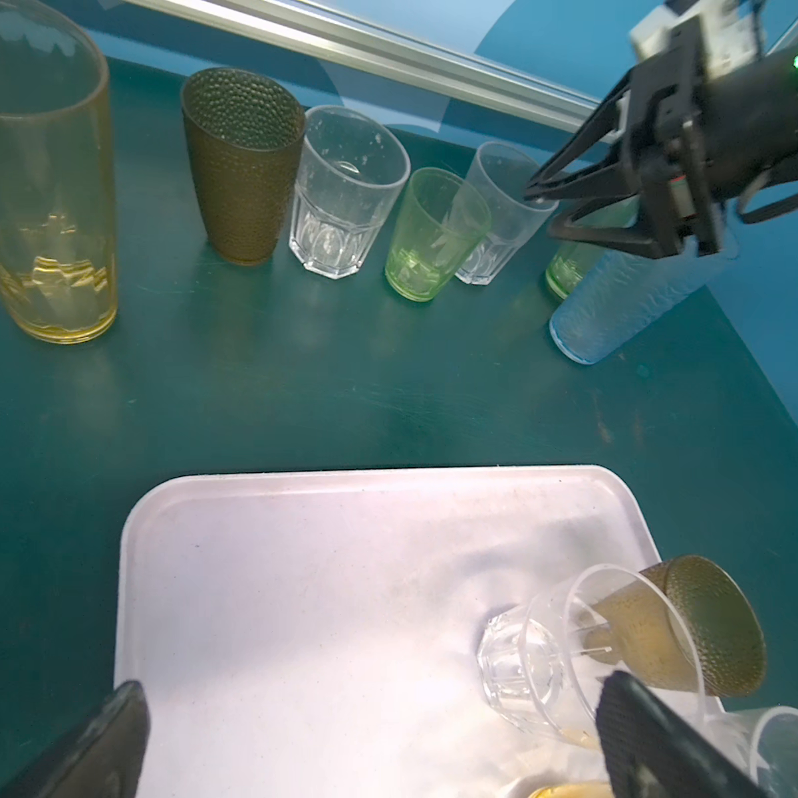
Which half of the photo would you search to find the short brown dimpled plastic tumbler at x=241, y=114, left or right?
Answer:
left
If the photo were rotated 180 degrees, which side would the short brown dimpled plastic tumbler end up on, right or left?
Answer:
right
